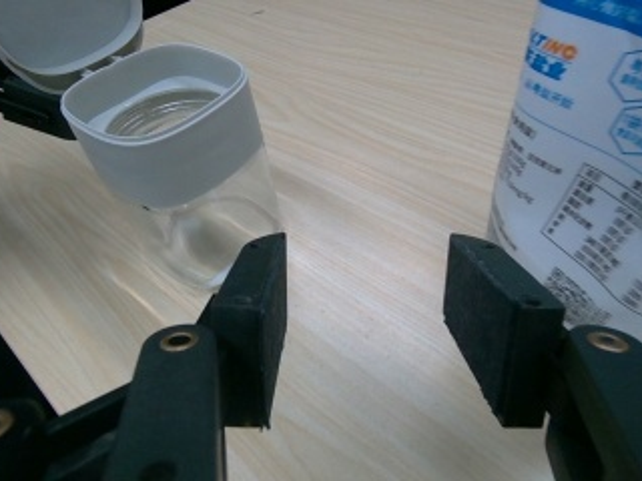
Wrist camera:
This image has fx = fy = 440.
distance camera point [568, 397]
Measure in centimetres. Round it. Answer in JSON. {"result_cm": 7}
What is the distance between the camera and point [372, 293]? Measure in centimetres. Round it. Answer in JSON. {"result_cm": 24}
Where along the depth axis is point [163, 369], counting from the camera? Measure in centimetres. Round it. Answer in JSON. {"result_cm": 6}
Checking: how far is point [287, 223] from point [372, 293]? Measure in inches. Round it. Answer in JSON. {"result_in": 3}
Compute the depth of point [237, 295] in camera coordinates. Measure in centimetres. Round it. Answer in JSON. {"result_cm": 8}
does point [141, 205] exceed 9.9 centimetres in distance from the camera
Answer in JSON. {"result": true}
